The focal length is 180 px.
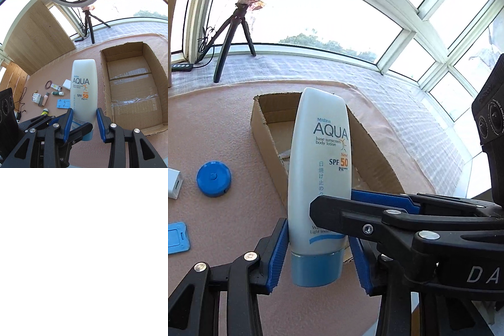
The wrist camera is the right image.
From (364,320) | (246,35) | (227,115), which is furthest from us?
(246,35)

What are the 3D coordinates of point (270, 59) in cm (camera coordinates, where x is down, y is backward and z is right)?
(-33.4, -43.4, -19.0)

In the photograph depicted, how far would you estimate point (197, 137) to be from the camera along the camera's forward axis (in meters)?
0.209

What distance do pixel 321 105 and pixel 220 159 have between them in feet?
0.621

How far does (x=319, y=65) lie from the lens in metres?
0.546

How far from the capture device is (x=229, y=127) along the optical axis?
0.250m

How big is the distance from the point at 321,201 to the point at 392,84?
3.097ft

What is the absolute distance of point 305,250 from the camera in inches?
4.00

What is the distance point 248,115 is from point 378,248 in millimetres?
306

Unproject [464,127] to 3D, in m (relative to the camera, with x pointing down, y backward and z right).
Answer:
(-0.358, -1.190, 1.120)

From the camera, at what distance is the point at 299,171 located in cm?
10.5

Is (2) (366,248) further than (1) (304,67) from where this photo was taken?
No

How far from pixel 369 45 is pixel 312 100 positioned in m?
0.832

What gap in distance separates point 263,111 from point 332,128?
19.8 centimetres

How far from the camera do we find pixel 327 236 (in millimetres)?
106

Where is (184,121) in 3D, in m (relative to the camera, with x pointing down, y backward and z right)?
(-0.086, -0.209, -0.255)

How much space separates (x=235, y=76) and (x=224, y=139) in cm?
20.8

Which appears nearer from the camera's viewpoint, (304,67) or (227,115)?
(227,115)

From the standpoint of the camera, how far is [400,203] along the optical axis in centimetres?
11.6

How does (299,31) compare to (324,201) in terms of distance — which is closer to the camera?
(324,201)

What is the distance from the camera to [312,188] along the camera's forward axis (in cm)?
10.6

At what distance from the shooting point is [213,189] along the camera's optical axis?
7.02 inches

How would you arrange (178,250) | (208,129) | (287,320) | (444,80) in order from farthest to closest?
(444,80) → (208,129) → (287,320) → (178,250)
